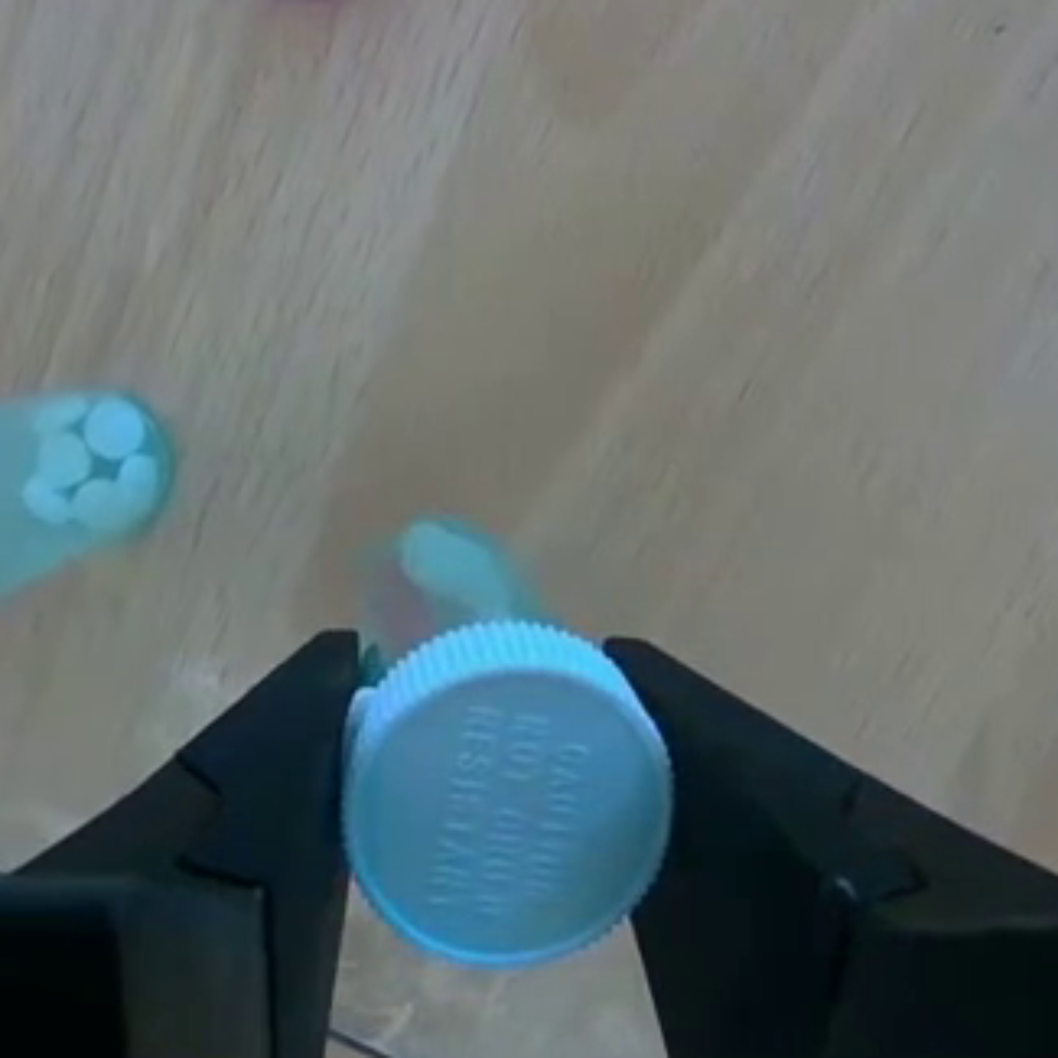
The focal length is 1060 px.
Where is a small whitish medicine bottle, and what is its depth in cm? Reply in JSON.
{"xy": [509, 776], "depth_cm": 8.2}
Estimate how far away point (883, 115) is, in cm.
12.8
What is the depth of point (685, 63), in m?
0.131
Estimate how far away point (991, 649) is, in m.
0.138
